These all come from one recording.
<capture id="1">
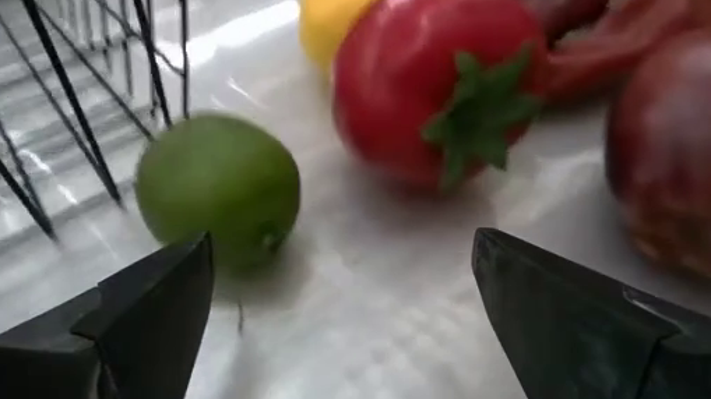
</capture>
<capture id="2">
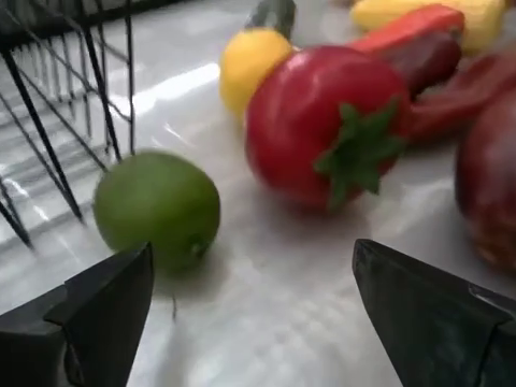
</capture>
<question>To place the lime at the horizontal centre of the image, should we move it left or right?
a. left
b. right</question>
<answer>b</answer>
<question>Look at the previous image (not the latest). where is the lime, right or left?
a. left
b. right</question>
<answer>a</answer>
